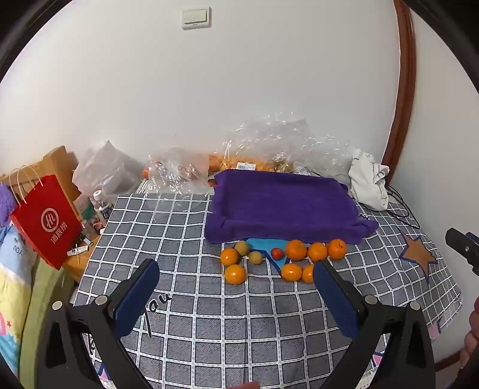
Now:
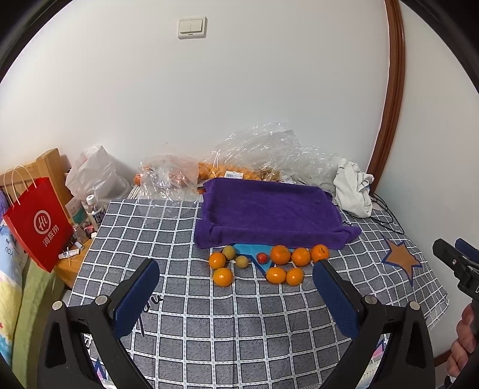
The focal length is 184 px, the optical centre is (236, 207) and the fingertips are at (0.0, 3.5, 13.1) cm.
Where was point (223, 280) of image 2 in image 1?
[235, 277]
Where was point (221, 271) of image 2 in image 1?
[234, 268]
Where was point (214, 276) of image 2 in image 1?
[226, 274]
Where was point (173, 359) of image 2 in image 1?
[181, 362]
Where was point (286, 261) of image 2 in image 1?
[302, 256]
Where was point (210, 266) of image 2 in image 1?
[222, 262]
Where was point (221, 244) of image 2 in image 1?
[233, 238]
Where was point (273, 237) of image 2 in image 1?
[288, 231]
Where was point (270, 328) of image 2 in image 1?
[285, 329]
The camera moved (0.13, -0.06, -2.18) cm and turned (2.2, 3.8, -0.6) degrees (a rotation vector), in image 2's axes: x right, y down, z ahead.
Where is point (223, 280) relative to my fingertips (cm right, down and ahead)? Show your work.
Same point in image 1: (235, 277)
Lens distortion: small
With the camera's turn undone = (235, 277) rotated by (-2.2, -3.8, 0.6) degrees = (222, 285)
Disparity in y = 285 - 280 = 5 px, too small to triangulate
Estimated depth ≈ 29.8 cm
Right of the camera ≈ -2.2 cm
Down from the camera ≈ 12.4 cm
Offset = (right, down, depth) - fingertips = (-2.2, 12.4, 29.8) - (0.0, 3.5, 13.1) = (-2.2, 8.9, 16.7) cm
If I closed now, would that point be between the fingertips? no
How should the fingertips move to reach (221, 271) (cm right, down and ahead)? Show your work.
Same point in image 1: (234, 268)
Lens distortion: small
With the camera's turn undone = (234, 268) rotated by (-2.2, -3.8, 0.6) degrees = (221, 276)
Disparity in y = 276 - 271 = 5 px, too small to triangulate
Estimated depth ≈ 30.7 cm
Right of the camera ≈ -2.5 cm
Down from the camera ≈ 11.1 cm
Offset = (right, down, depth) - fingertips = (-2.5, 11.1, 30.7) - (0.0, 3.5, 13.1) = (-2.5, 7.6, 17.6) cm
If I closed now, would that point be between the fingertips? no
